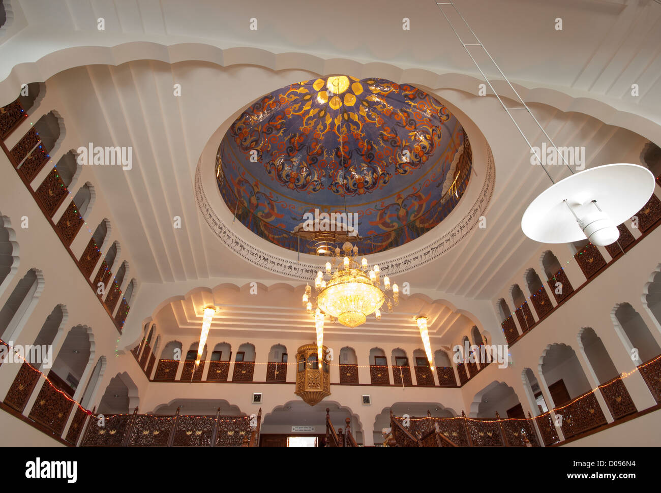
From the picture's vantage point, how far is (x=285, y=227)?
9531mm

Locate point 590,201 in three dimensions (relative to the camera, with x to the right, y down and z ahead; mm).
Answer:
(1540, -270, 2318)

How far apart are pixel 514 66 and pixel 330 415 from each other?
9727 mm

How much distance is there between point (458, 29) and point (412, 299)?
6843mm

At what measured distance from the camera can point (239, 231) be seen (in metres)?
8.31

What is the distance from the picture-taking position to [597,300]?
6246 millimetres

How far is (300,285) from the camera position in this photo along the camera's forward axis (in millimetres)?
8969

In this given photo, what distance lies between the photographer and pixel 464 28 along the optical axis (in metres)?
4.44

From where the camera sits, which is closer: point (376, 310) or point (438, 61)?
point (438, 61)

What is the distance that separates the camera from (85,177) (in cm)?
585

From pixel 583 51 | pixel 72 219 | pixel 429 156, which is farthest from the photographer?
pixel 429 156

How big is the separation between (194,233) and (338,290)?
3073 millimetres

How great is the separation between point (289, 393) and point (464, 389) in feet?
15.3

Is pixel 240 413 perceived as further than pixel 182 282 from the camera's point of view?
Yes

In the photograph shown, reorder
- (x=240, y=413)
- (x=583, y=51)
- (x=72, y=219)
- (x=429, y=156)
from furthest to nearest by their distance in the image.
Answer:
(x=240, y=413), (x=429, y=156), (x=72, y=219), (x=583, y=51)

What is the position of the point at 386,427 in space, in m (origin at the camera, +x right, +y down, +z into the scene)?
(1.61, 5.24, 11.32)

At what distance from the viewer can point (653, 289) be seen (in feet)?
20.3

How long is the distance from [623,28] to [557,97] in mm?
885

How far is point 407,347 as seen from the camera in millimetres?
11391

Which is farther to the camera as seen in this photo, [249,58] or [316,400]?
[316,400]

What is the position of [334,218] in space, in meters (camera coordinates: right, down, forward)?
(0.10, -0.72, 9.96)

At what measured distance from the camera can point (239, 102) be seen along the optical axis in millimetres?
5316

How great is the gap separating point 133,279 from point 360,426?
644 centimetres
